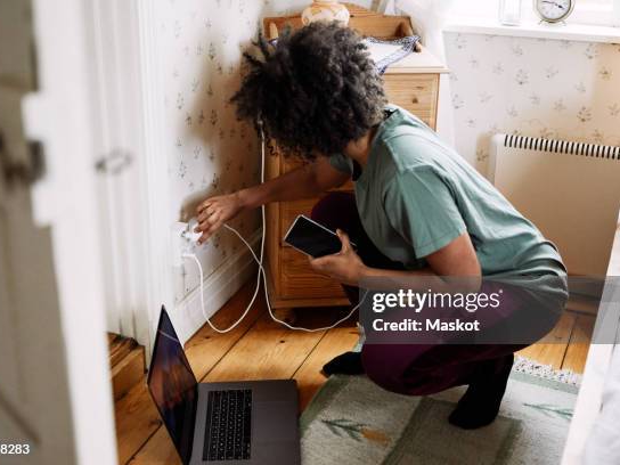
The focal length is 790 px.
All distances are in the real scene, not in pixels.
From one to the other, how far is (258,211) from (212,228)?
21.0 inches

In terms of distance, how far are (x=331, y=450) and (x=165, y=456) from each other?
0.36m

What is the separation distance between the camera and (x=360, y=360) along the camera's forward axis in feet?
6.50

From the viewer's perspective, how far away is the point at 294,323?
2.21 m

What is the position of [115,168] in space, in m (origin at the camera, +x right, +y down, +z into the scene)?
(-0.18, -0.06, 0.74)

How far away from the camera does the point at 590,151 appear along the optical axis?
88.8 inches

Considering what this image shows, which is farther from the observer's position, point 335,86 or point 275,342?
point 275,342

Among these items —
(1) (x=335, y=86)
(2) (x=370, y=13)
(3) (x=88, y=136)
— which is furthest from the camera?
(2) (x=370, y=13)

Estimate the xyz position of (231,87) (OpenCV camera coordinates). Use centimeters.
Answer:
(-21, -39, 215)

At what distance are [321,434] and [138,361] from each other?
1.58 ft

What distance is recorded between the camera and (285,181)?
1.95 m

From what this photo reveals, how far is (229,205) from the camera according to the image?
6.32ft

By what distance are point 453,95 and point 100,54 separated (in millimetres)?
1231

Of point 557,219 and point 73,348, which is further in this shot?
point 557,219

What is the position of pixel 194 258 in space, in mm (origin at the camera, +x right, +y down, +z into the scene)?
(-298, 66, 2034)

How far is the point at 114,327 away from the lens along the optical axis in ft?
6.28

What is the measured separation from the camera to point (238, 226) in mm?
2323

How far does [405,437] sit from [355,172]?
60 centimetres

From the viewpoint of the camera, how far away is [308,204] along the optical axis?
207 cm

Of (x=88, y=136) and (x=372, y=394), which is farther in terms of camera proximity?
(x=372, y=394)

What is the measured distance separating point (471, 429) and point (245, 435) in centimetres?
51

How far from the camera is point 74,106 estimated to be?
50 cm

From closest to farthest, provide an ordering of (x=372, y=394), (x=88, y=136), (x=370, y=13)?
(x=88, y=136) → (x=372, y=394) → (x=370, y=13)
